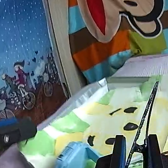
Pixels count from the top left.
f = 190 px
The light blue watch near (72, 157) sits 7.9 inches from the camera.
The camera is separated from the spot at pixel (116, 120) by 11.9 inches.
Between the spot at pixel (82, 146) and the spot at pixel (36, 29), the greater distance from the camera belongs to the spot at pixel (36, 29).
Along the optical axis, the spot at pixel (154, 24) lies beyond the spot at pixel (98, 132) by 39.1 inches.
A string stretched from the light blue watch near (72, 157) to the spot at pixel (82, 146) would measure 0.8 inches.
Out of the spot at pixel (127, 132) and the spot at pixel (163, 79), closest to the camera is the spot at pixel (127, 132).
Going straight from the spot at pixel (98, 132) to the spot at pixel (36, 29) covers 38.3 inches.
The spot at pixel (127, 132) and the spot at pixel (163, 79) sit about 5.0 inches from each other.
